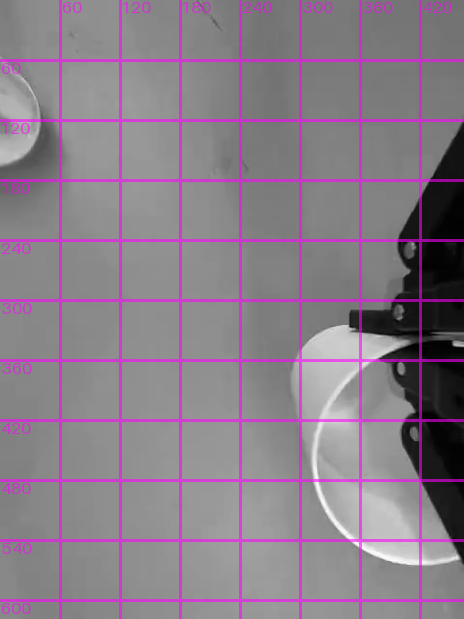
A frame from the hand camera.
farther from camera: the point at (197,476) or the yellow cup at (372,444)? The point at (197,476).
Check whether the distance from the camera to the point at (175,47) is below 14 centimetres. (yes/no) No.
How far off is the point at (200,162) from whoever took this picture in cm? ~33.2 centimetres.
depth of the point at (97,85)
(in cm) ~31.6 centimetres.
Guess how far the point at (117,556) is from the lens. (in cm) ~36.7 centimetres.
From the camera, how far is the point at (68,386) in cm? ~34.3 centimetres.
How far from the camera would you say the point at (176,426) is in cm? ~35.7 centimetres.
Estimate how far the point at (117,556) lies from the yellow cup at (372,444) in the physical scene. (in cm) ~32.1 centimetres.
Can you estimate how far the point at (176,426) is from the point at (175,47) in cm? ~33.8 centimetres.
